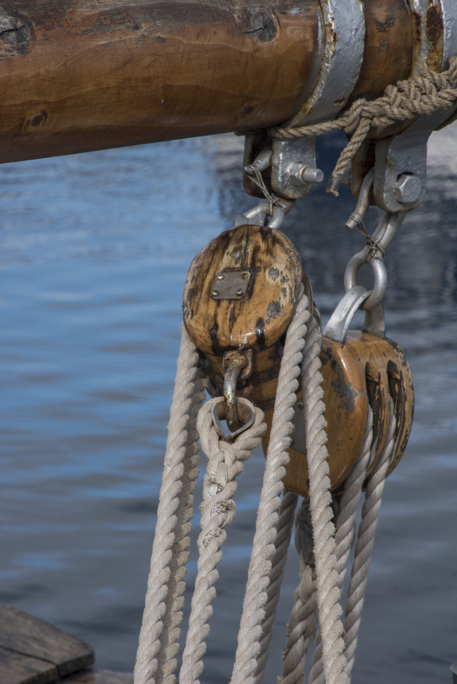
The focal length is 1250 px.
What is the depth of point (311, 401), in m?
1.541
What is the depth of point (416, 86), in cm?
157.3
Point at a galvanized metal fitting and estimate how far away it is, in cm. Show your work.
Pixel: (231, 379)
Edges: (229, 429), (238, 351)
Apparent size = √((238 − 229)² + (429 − 351)²) = 79 px
Real size ≈ 9.4 cm
Depth = focal length × real size / apparent size = 1250 × 9.4 / 79 = 148.7 cm
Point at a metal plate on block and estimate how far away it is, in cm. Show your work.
Pixel: (231, 284)
Edges: (212, 295), (250, 275)
Apparent size = √((250 − 212)² + (295 − 275)²) = 43 px
Real size ≈ 5.3 cm
Depth = focal length × real size / apparent size = 1250 × 5.3 / 43 = 154.1 cm
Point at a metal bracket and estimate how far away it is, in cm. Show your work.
Pixel: (293, 167)
Edges: (289, 199), (298, 137)
Apparent size = √((298 − 289)² + (199 − 137)²) = 63 px
Real size ≈ 8.0 cm
Depth = focal length × real size / apparent size = 1250 × 8.0 / 63 = 158.7 cm
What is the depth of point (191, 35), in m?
1.410
